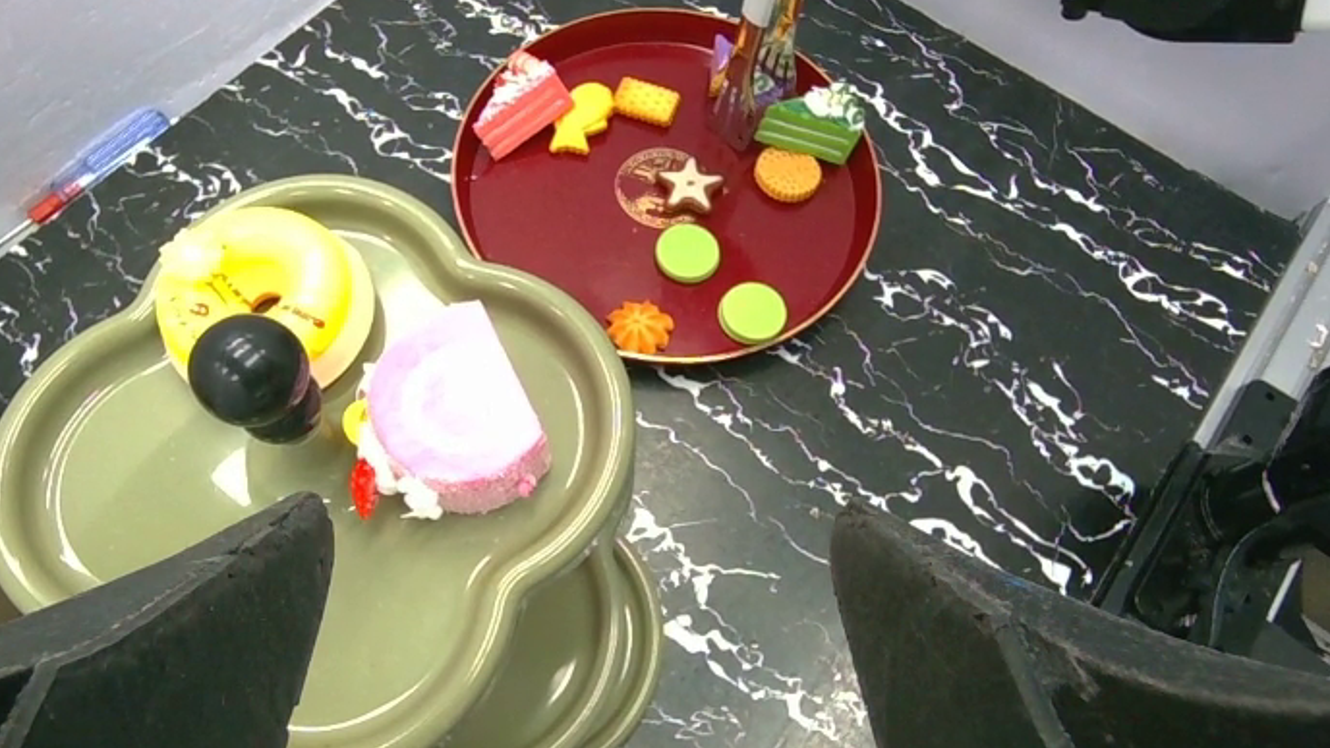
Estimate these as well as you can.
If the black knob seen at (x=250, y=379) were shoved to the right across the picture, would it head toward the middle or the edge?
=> the middle
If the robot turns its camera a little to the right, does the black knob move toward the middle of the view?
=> no
